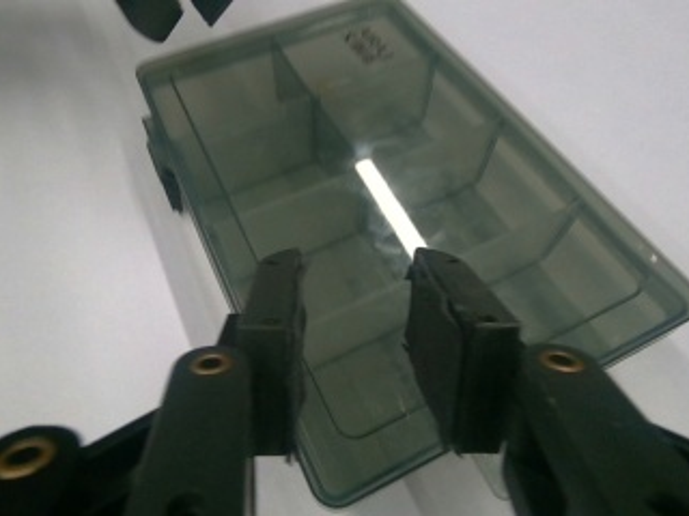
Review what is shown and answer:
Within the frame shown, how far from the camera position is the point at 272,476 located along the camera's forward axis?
0.542ft

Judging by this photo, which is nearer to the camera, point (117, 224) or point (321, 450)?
point (321, 450)

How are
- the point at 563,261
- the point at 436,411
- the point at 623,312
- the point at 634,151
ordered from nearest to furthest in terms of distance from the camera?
the point at 436,411, the point at 623,312, the point at 563,261, the point at 634,151

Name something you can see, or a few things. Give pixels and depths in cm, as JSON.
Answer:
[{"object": "box", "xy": [399, 248], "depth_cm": 21.1}]

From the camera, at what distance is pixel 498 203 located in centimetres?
22.4

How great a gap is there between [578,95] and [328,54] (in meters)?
0.15

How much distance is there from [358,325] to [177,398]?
107mm

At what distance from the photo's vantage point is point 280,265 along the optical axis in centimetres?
9.9

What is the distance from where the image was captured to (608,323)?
0.15m

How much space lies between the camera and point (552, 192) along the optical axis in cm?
18.8

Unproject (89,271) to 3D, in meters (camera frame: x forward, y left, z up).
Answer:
(0.203, 0.115, -0.006)

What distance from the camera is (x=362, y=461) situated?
125 mm

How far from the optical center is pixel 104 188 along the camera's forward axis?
0.23 metres

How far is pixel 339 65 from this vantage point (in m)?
0.22

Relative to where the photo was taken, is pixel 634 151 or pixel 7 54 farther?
pixel 7 54

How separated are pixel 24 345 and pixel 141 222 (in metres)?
0.07

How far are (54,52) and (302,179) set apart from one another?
0.19m

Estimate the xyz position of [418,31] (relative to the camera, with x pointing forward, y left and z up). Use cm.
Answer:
(22.6, -3.5, 10.9)
